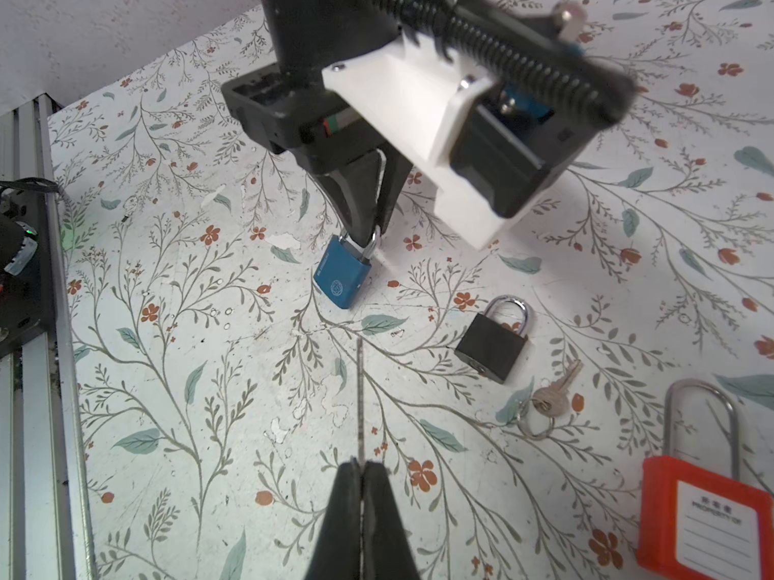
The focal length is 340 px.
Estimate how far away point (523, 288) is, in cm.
22.7
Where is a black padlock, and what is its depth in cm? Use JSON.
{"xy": [491, 343], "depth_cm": 20.2}
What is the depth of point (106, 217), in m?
0.341
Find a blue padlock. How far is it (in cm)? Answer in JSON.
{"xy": [342, 277], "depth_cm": 23.4}
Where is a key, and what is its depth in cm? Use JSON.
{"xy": [360, 399], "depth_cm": 21.3}
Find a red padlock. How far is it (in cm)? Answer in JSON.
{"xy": [708, 519], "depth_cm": 14.5}
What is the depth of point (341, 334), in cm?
23.6
